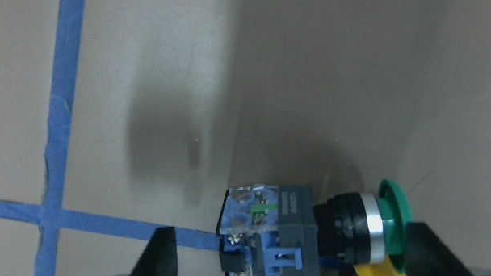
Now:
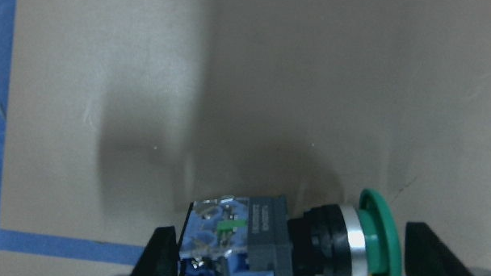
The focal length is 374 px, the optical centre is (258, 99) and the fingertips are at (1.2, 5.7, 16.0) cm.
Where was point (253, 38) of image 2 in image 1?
[282, 43]
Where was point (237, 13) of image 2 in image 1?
[269, 21]
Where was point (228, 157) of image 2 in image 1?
[260, 150]
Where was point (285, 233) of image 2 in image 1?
[311, 216]
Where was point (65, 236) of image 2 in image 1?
[118, 216]
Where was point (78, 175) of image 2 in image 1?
[131, 163]
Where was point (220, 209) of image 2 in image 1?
[252, 195]
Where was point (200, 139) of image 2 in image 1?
[235, 133]
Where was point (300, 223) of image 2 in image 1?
[324, 208]
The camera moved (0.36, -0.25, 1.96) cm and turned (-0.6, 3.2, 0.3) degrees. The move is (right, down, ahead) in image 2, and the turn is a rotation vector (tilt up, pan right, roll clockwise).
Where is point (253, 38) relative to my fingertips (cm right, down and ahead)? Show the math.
Same point in image 1: (282, 43)
Lens distortion: small
Without the rotation = (282, 43) rotated by (0.6, -3.2, -0.3) degrees = (261, 39)
Shift in x = 261 - 253 = 8 px, too small to triangulate
Depth by eye ≈ 14.6 cm
Right of the camera = (x - centre x) * depth / focal length = (253 - 258) * 14.6 / 374 = -0.2 cm
Down from the camera = (y - centre y) * depth / focal length = (38 - 99) * 14.6 / 374 = -2.4 cm
From the fingertips = (right, down, depth) - fingertips = (-0.2, -2.4, 14.6) - (1.2, 5.7, 16.0) = (-1.4, -8.1, -1.4) cm
Between the fingers? no
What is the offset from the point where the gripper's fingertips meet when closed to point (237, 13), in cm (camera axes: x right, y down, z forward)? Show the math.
Same point in image 1: (269, 21)
Lens distortion: small
Without the rotation = (269, 21) rotated by (0.6, -3.2, -0.3) degrees = (248, 17)
Shift in x = 248 - 237 = 11 px
Pixels from centre = 248 - 258 = -10 px
Depth = (focal length * move right - pixels from centre * move ahead) / shift = (374 * 0.36 - (-10) * 1.96) / 11 = (134.64 - (-19.6)) / 11 = 154.24 / 11 = 14.0 cm
Right of the camera = (x - centre x) * depth / focal length = (237 - 258) * 14.0 / 374 = -0.8 cm
Down from the camera = (y - centre y) * depth / focal length = (13 - 99) * 14.0 / 374 = -3.2 cm
From the fingertips = (right, down, depth) - fingertips = (-0.8, -3.2, 14.0) - (1.2, 5.7, 16.0) = (-2.0, -8.9, -2.0) cm
Between the fingers? no
